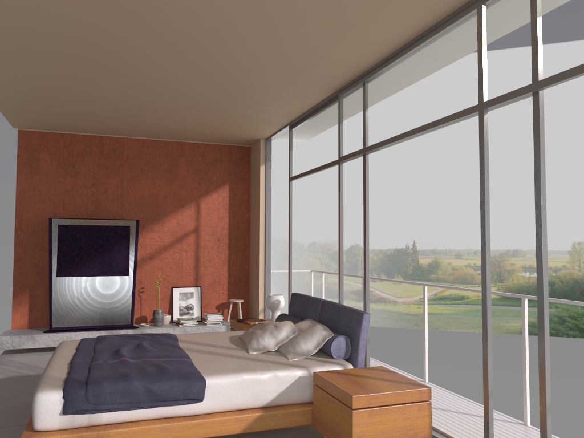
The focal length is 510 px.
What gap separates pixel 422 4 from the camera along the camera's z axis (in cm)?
354

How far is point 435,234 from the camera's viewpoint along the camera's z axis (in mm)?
23335

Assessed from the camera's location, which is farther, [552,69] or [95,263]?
[552,69]

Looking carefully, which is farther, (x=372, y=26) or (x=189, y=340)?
(x=189, y=340)

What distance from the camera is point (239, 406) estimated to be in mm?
3537

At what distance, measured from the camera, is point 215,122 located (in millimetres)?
6957

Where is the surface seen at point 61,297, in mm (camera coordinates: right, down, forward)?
(-3194, 1086, 7003)

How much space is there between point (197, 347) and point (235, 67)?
261 cm

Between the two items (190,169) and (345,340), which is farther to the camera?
(190,169)

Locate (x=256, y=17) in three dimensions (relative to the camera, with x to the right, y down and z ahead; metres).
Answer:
(-0.27, -1.49, 3.76)

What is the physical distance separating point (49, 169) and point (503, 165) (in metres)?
20.0

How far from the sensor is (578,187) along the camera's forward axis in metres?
21.5

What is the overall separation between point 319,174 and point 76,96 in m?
20.0

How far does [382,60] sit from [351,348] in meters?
2.56

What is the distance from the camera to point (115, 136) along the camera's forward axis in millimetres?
7793

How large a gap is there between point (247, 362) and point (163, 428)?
820 mm

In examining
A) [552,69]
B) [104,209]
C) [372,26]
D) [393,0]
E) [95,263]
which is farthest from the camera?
[552,69]

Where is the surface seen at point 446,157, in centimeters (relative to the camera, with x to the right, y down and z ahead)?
(715, -286, 2334)

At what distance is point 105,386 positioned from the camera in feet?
10.6

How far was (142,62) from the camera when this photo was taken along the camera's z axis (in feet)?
15.4

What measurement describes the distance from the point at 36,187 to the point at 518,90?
22.0 ft

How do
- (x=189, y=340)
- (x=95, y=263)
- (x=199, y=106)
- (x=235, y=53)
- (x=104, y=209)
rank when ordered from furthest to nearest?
(x=104, y=209) > (x=95, y=263) > (x=199, y=106) > (x=189, y=340) > (x=235, y=53)

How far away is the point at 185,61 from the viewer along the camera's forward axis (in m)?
4.65
